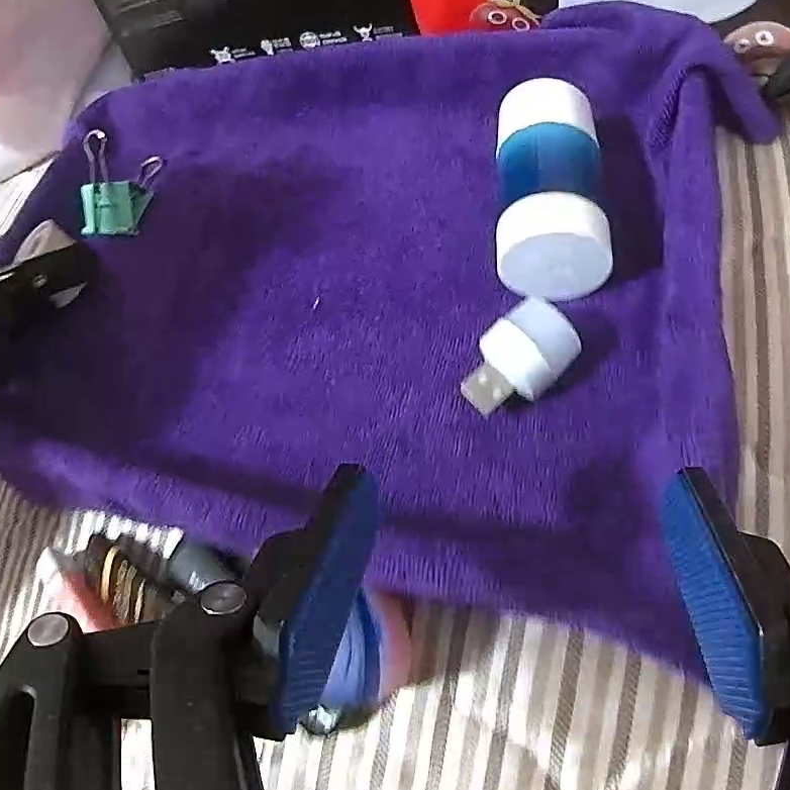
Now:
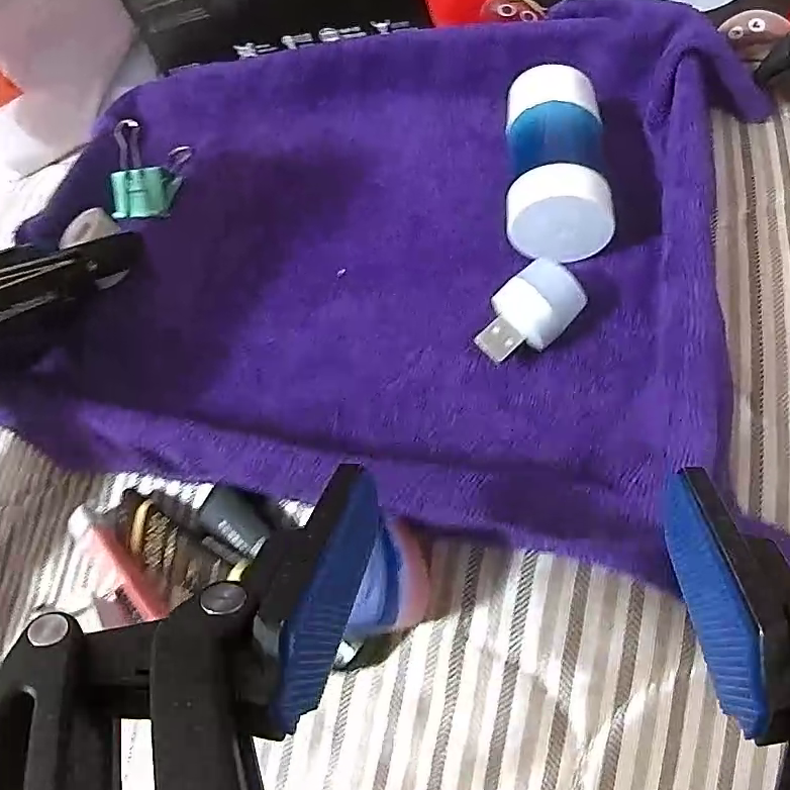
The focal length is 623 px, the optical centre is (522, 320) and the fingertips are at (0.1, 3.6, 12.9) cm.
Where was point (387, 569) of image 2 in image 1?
[366, 642]
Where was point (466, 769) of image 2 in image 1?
out of view
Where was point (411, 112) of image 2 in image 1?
[395, 126]
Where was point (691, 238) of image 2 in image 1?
[694, 271]
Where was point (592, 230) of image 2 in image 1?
[588, 267]
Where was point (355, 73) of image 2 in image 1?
[335, 84]
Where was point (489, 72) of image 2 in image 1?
[478, 83]
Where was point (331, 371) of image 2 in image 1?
[307, 413]
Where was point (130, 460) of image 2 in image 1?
[95, 504]
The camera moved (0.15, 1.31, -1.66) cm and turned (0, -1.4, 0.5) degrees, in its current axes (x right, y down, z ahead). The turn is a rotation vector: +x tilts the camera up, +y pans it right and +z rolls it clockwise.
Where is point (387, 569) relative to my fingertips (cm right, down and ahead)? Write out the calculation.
Same point in image 1: (366, 642)
Lens distortion: too large to triangulate
Estimated depth ≈ 14.5 cm
Right of the camera ≈ -3.4 cm
Down from the camera ≈ 6.2 cm
From the fingertips = (right, down, depth) - fingertips = (-3.4, 6.2, 14.5) - (0.1, 3.6, 12.9) = (-3.5, 2.6, 1.6) cm
Between the fingers? no
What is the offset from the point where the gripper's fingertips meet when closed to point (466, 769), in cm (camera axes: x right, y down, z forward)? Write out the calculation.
Same point in image 1: out of view, so can't triangulate
Estimated depth ≈ 13.9 cm
Right of the camera ≈ -1.6 cm
Down from the camera ≈ 12.4 cm
From the fingertips = (right, down, depth) - fingertips = (-1.6, 12.4, 13.9) - (0.1, 3.6, 12.9) = (-1.7, 8.8, 1.0) cm
Between the fingers? no
